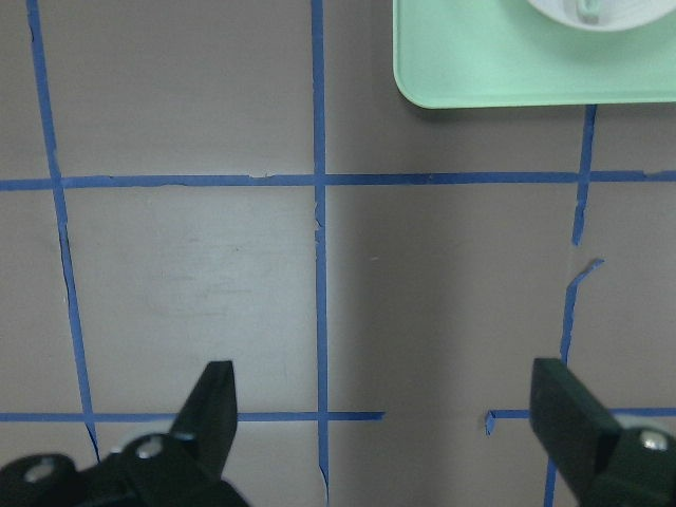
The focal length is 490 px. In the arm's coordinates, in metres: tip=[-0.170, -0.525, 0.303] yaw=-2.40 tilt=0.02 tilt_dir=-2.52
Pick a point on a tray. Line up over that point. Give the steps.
Tray: at (466, 53)
Where the gripper would land: (359, 225)
Offset right in the picture: about 0.093 m
Offset up in the picture: about 0.148 m
Picture right, in the arm's axes = (cos(yaw), sin(yaw)) = (cos(-2.40), sin(-2.40)) = (-0.737, -0.675)
Picture up, in the arm's axes = (-sin(yaw), cos(yaw)) = (0.675, -0.737)
Move = offset right * picture right + offset up * picture up = 0.093 * (-0.737, -0.675) + 0.148 * (0.675, -0.737) = (0.031, -0.172) m
Target = tip + move = (-0.170, -0.525) + (0.031, -0.172) = (-0.139, -0.697) m
Length of the move = sqrt(0.031^2 + (-0.172)^2) = 0.175 m
Lined up to begin with (within 0.02 m)? 0.175 >= 0.02, so no
